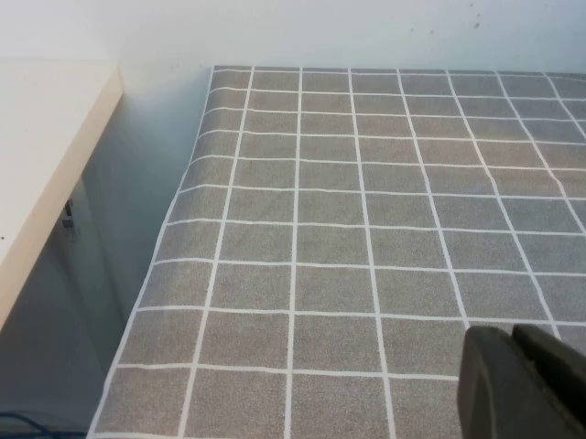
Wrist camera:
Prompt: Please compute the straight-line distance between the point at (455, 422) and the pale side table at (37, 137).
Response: About 392 millimeters apart.

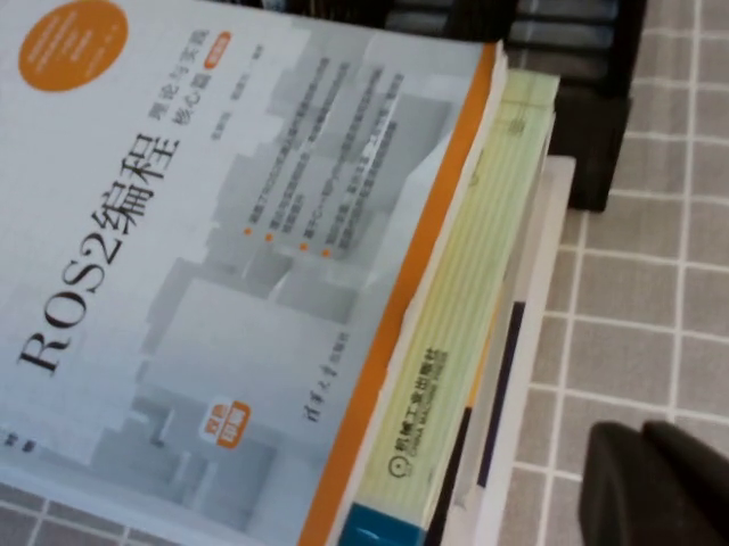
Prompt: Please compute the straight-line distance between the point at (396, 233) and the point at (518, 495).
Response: About 154 millimeters apart.

